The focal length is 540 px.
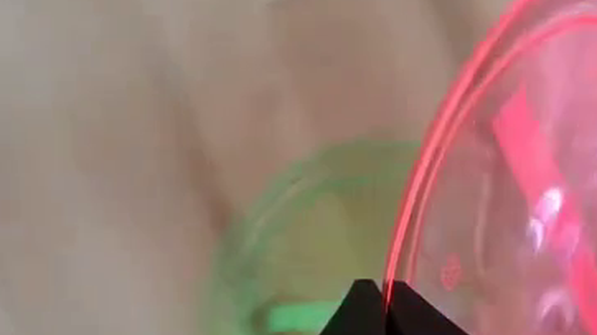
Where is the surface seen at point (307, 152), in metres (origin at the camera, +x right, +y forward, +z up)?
(0.004, 0.232, 0.006)

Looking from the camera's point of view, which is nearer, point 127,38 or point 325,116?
point 127,38

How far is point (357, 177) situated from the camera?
0.785ft

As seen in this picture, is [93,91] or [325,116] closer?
[93,91]

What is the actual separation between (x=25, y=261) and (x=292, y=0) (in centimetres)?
14.4

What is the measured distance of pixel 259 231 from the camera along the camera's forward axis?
22.8 centimetres

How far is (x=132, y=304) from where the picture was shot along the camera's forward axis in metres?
0.216

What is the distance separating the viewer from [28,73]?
0.655 ft

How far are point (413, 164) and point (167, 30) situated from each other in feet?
0.394

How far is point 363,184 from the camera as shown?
0.240 metres

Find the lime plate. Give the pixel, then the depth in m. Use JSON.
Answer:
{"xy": [284, 292], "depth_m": 0.233}

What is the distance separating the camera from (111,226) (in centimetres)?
21.1

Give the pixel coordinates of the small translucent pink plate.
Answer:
[576, 157]

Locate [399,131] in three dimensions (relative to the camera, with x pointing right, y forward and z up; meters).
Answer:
(0.047, 0.244, 0.016)

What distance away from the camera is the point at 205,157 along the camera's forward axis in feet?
0.720

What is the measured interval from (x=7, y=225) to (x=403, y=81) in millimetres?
169

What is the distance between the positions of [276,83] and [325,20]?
0.112 ft

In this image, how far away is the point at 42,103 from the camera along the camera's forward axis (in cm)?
20.1
